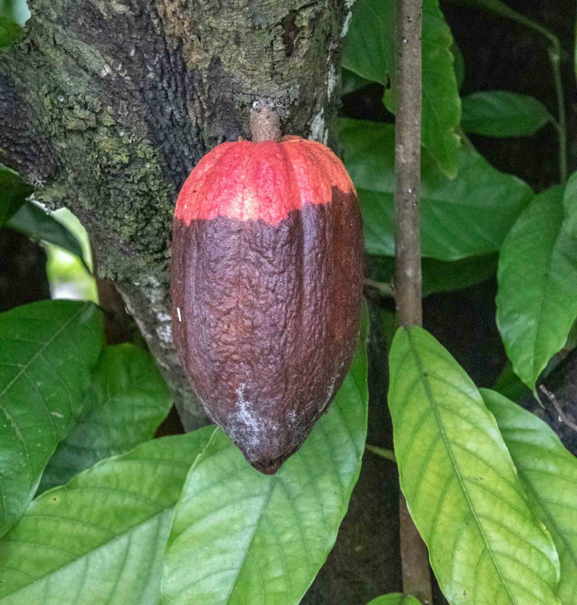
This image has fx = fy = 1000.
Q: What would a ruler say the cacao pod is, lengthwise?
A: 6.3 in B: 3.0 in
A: A
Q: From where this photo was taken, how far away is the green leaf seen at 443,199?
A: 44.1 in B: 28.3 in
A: B
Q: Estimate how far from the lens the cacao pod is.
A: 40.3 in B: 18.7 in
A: B
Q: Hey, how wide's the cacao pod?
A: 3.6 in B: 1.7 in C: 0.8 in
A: A
